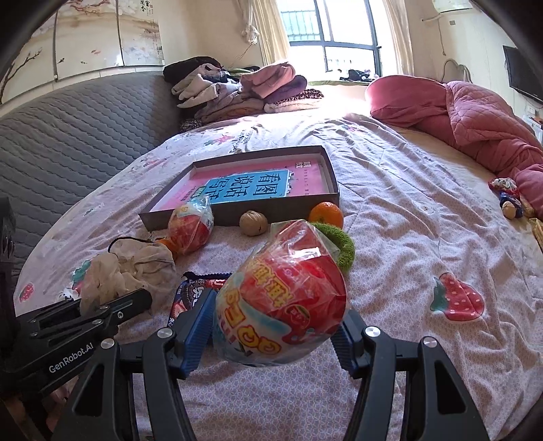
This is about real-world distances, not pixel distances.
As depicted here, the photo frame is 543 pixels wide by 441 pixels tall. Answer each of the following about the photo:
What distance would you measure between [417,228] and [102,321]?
312 millimetres

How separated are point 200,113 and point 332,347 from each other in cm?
150.8

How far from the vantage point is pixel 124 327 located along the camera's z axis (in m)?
0.16

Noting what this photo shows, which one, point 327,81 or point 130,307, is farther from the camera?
point 327,81

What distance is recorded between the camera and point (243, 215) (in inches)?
9.49

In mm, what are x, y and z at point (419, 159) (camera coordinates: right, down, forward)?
(320, -165, 336)

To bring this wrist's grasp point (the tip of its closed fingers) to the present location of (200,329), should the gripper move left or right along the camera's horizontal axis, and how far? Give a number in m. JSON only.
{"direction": "left", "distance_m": 0.033}

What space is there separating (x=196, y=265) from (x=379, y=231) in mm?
208

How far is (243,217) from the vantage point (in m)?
0.24

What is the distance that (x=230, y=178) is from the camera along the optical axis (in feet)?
1.30

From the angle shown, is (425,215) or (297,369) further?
(425,215)

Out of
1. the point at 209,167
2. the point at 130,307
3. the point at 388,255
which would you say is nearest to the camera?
the point at 130,307

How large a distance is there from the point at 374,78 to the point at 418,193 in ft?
10.39

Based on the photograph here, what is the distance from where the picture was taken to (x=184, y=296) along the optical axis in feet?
0.53

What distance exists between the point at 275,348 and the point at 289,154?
1.343 feet

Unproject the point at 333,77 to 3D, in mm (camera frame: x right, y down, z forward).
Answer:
(918, -2281, 2223)

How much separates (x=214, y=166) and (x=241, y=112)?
0.95 metres

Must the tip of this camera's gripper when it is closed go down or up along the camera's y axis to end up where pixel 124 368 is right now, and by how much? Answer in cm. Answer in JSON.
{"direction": "down", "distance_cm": 1.7}

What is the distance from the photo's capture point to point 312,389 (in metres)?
0.11

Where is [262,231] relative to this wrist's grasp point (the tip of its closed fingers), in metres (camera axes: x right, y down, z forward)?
(-0.009, -0.044, 0.112)

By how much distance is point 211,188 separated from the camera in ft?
1.24

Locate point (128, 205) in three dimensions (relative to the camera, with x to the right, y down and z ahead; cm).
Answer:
(-30.5, -6.8, 37.2)

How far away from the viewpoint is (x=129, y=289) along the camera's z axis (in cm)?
13.2

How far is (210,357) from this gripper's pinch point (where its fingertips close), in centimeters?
7.2

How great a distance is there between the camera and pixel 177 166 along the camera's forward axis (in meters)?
0.53

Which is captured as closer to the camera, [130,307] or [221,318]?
[221,318]

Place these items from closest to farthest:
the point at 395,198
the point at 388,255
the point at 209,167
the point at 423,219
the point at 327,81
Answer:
the point at 388,255 → the point at 423,219 → the point at 395,198 → the point at 209,167 → the point at 327,81
